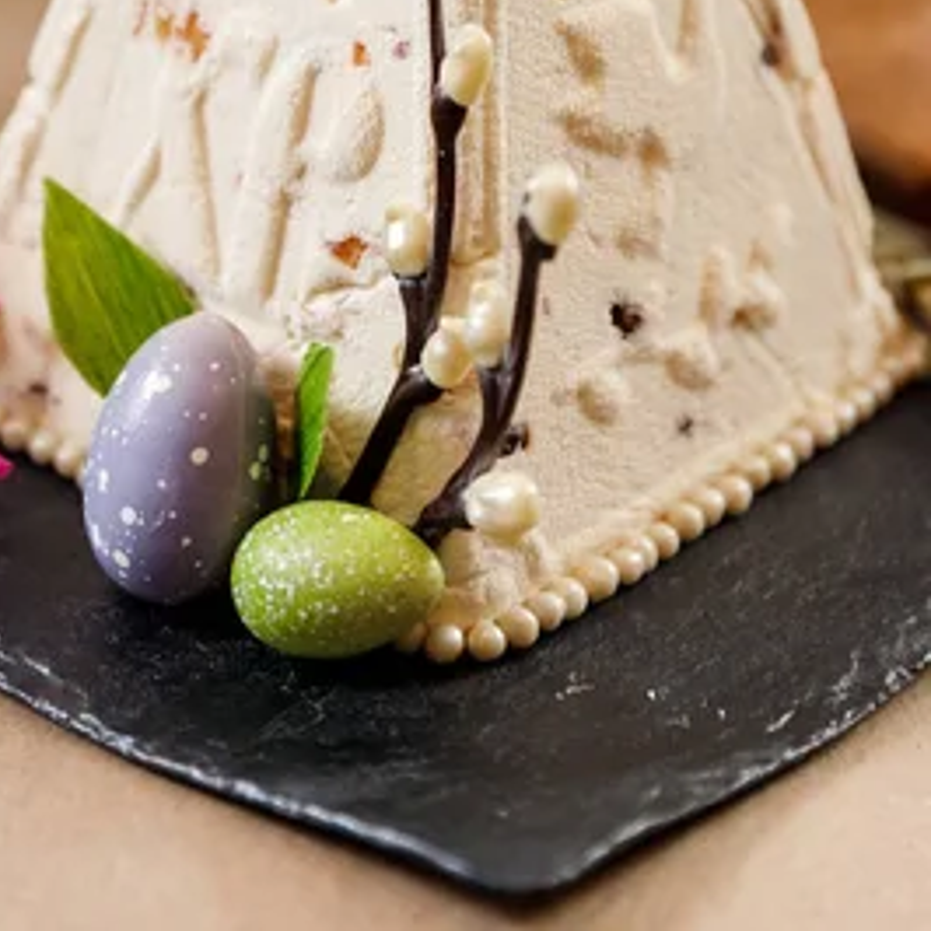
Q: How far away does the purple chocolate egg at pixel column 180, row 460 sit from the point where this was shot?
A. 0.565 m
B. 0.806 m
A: A. 0.565 m
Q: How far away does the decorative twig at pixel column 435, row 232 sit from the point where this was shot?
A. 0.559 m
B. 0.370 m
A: A. 0.559 m
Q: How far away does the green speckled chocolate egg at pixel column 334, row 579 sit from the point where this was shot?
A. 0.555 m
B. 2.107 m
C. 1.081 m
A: A. 0.555 m
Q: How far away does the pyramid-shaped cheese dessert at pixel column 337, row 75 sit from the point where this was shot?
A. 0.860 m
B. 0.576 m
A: B. 0.576 m
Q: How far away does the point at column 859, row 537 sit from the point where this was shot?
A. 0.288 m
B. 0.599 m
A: B. 0.599 m
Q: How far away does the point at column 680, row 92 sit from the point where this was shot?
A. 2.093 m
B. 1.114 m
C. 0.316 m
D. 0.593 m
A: D. 0.593 m
